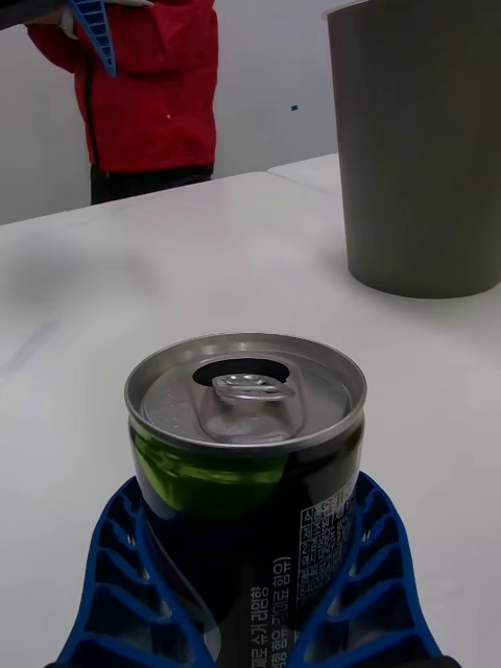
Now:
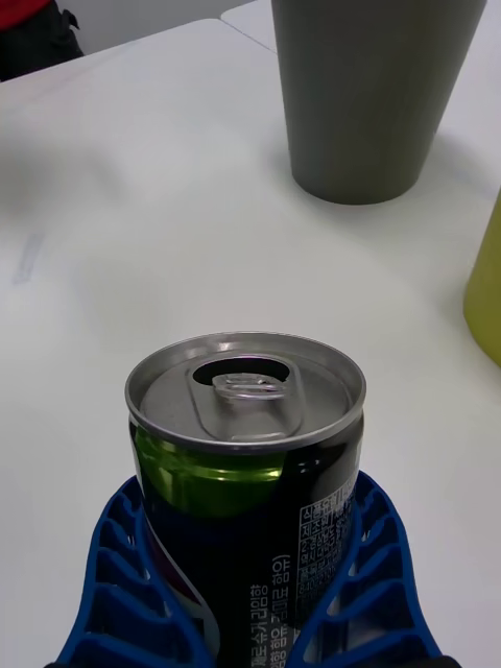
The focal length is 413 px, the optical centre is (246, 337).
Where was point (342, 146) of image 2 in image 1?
[417, 224]
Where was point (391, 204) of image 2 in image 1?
[477, 298]
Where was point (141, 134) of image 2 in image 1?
[182, 243]
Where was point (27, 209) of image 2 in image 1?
[46, 299]
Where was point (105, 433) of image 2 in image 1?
[61, 590]
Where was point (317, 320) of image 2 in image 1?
[410, 425]
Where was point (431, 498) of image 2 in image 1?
out of view
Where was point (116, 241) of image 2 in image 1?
[138, 329]
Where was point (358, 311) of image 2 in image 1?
[469, 415]
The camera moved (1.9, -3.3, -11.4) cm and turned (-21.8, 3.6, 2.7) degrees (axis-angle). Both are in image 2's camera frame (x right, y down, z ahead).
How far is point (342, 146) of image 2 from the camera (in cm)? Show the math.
In image 1: (417, 224)
Lens distortion: small
Without the rotation = (417, 224) rotated by (21.8, -3.6, -2.7) degrees = (409, 21)
Disparity in y = 21 - 146 = -125 px
Pixels from centre = 21 - 337 = -316 px
Depth = (focal length * move down - pixels from centre * move ahead) / disparity = (413 * (-3.3) - (-316) * (-11.4)) / (-125) = (-1362.9 - 3602.4) / (-125) = -4965.3 / (-125) = 39.7 cm
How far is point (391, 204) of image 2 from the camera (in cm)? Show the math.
In image 1: (477, 298)
Lens distortion: small
Without the rotation = (477, 298) rotated by (21.8, -3.6, -2.7) degrees = (463, 117)
Disparity in y = 117 - 204 = -87 px
Pixels from centre = 117 - 337 = -220 px
Depth = (focal length * move down - pixels from centre * move ahead) / disparity = (413 * (-3.3) - (-220) * (-11.4)) / (-87) = (-1362.9 - 2508) / (-87) = -3870.9 / (-87) = 44.5 cm
